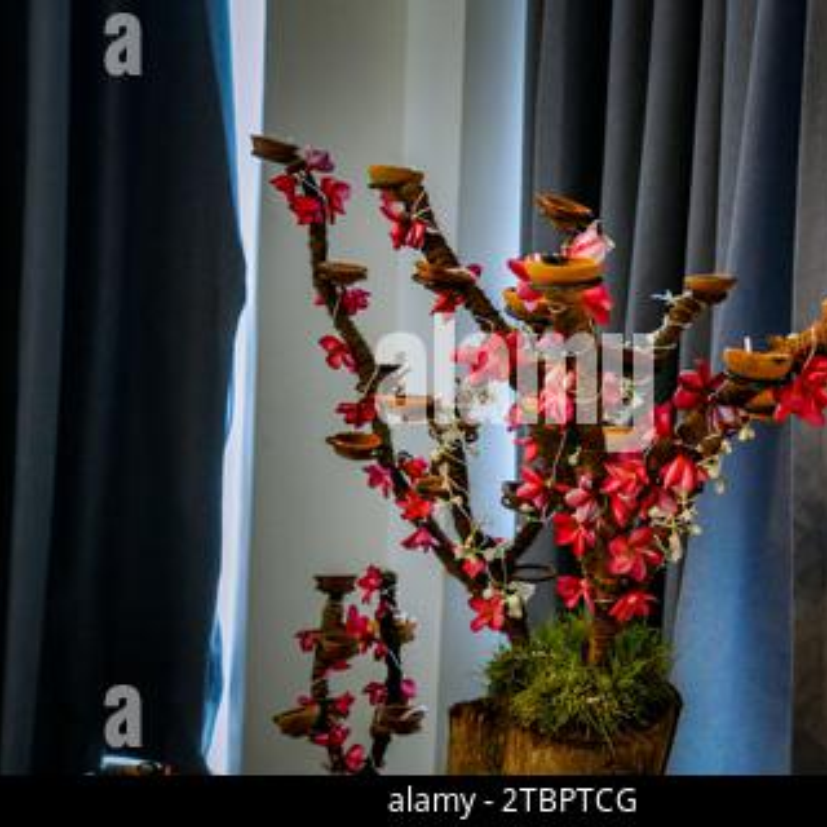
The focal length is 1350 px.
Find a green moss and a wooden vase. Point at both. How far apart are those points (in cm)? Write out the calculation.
Green moss: at (582, 688), depth ≈ 172.5 cm
Wooden vase: at (551, 753), depth ≈ 169.5 cm
Difference in the image plane ≈ 8.5 cm
Depth difference = 172.5 - 169.5 = 3.0 cm
Straight-line distance = √(difference in the image plane² + depth difference²) = √(8.5² + 3.0²) = 9.0 cm
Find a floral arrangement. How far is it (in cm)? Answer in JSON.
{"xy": [587, 417], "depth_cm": 159.5}
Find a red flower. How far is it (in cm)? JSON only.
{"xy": [815, 388], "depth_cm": 149.9}
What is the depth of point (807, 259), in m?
1.98
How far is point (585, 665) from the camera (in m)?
1.77
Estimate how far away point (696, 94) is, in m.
2.28
